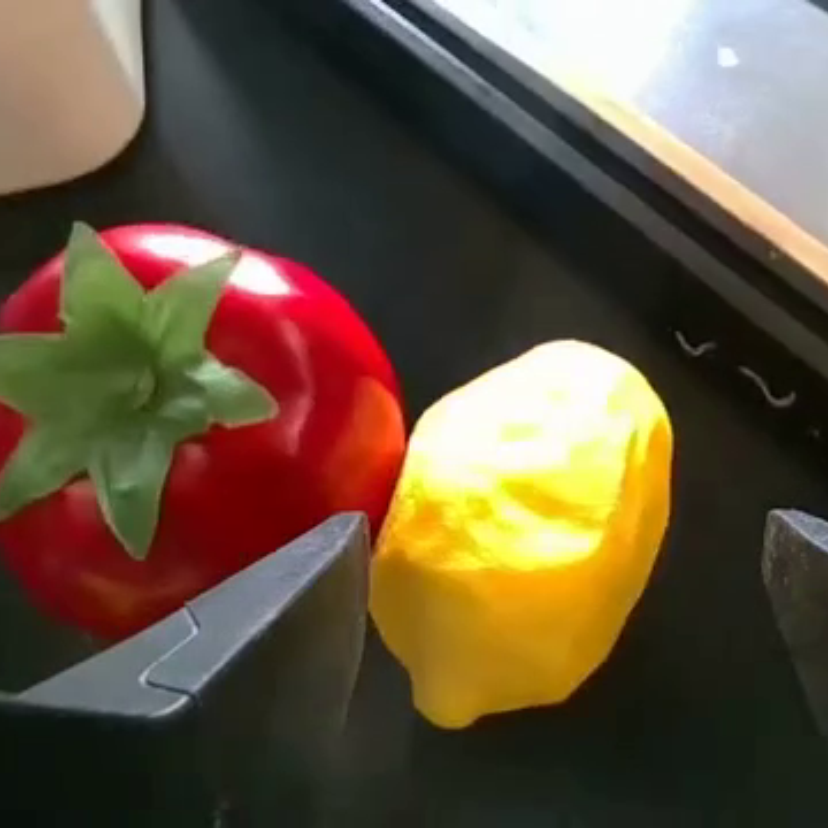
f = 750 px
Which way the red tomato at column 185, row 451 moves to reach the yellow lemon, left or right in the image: right.
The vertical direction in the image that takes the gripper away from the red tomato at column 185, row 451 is down.
